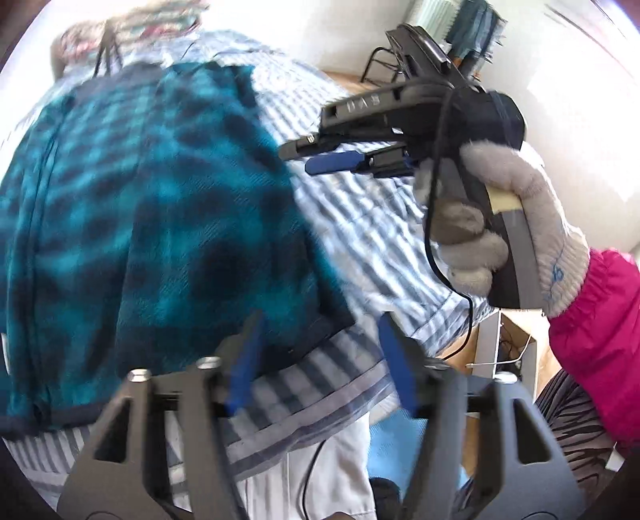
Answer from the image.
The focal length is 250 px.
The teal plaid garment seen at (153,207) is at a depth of 158 millimeters.
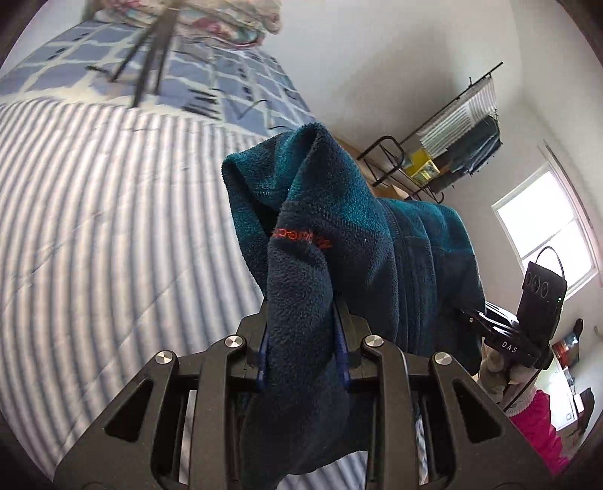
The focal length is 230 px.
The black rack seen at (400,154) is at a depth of 1975 millimeters.
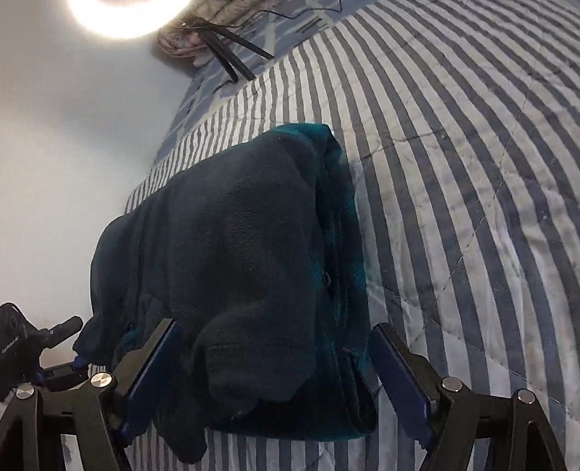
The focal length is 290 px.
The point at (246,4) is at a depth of 772 millimeters.
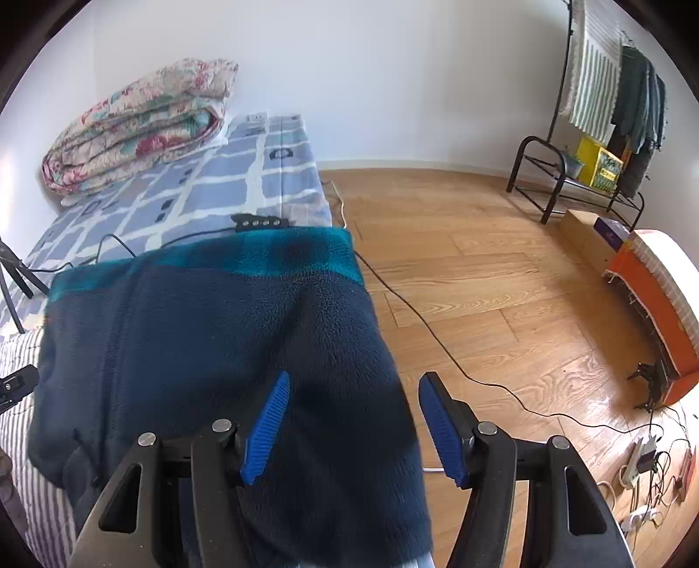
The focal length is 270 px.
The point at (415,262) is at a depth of 761 millimeters.
